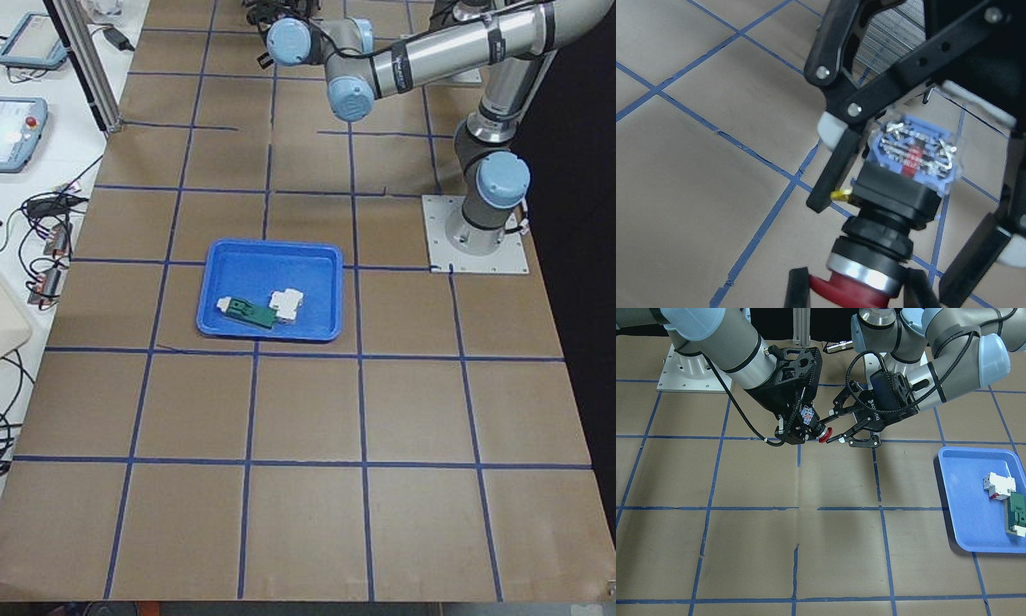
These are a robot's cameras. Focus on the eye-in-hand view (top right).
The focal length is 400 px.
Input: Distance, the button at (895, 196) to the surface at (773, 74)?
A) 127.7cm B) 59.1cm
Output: B) 59.1cm
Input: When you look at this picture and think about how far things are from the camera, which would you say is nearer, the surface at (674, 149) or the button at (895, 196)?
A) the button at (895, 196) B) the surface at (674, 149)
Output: A) the button at (895, 196)
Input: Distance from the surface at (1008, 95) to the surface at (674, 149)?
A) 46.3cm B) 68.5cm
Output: A) 46.3cm
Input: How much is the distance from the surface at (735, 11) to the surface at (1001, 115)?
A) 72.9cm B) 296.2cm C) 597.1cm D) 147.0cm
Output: A) 72.9cm
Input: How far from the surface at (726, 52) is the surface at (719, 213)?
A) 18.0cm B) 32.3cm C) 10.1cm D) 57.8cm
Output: B) 32.3cm
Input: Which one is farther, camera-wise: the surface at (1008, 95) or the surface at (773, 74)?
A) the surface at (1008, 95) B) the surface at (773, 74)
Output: B) the surface at (773, 74)
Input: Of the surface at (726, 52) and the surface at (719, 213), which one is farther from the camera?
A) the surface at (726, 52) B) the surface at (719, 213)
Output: A) the surface at (726, 52)
